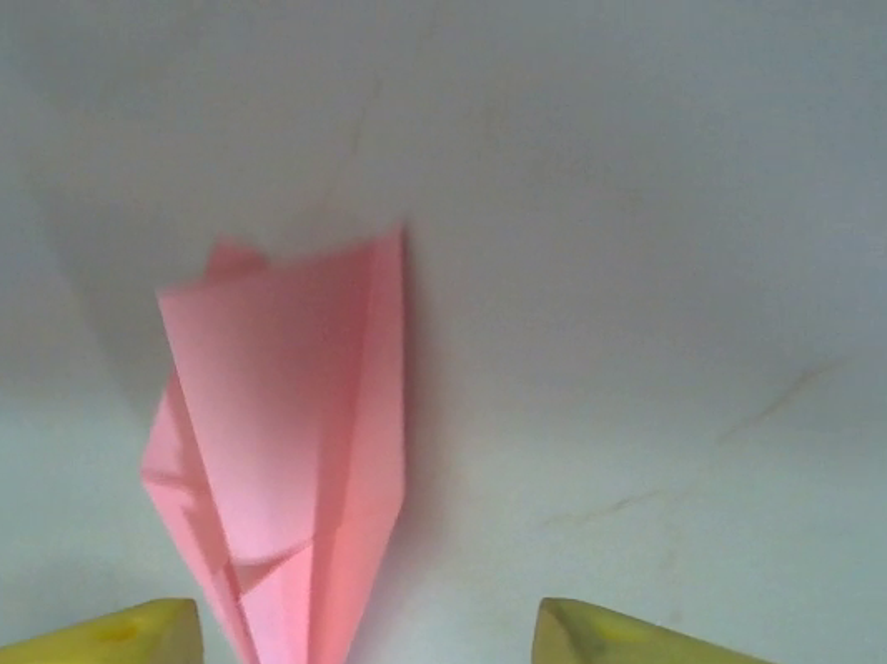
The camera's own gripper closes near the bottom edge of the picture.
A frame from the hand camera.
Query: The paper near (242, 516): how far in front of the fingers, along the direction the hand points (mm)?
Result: Around 110mm forward.
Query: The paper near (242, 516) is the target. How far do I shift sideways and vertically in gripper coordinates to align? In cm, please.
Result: It's 4.2cm left and 6.2cm down.
